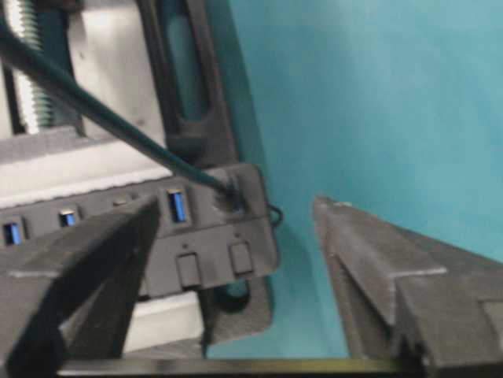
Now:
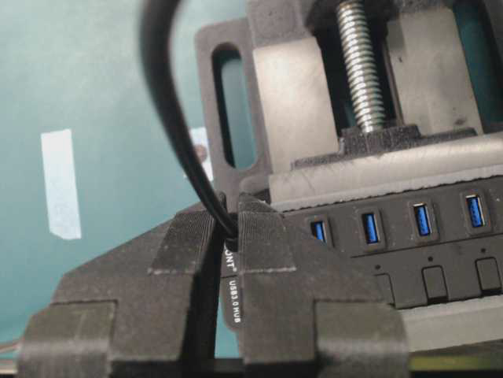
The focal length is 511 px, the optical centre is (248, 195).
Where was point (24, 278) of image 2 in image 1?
out of view
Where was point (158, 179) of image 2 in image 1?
out of view
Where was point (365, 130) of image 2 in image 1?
[28, 132]
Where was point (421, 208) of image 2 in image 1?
[69, 216]
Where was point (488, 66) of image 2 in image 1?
[194, 65]
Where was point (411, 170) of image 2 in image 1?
[61, 176]
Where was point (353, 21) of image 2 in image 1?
[20, 13]
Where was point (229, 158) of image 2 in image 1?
out of view
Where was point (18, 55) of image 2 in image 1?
out of view
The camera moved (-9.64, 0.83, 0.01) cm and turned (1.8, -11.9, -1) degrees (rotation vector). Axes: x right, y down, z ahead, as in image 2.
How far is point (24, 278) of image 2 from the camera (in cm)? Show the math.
Same point in image 1: out of view, so can't triangulate
Depth ≈ 27.9 cm
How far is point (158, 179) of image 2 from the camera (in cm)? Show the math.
Same point in image 1: out of view, so can't triangulate
Depth ≈ 27.8 cm
